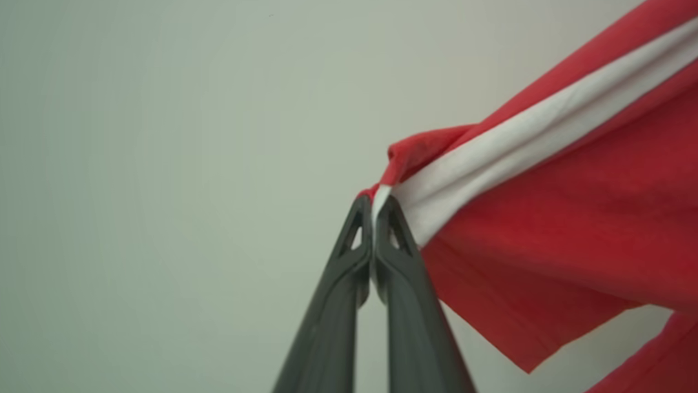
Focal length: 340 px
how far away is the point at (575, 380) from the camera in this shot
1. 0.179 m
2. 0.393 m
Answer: 2. 0.393 m
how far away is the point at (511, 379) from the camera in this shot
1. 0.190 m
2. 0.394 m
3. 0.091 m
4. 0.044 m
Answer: 2. 0.394 m
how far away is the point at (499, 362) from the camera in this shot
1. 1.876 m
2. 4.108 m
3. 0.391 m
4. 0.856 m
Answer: 3. 0.391 m
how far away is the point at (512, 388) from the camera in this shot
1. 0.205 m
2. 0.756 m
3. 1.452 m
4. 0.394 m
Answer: 4. 0.394 m
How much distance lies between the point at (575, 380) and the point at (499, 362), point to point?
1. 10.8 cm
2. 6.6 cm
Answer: 1. 10.8 cm
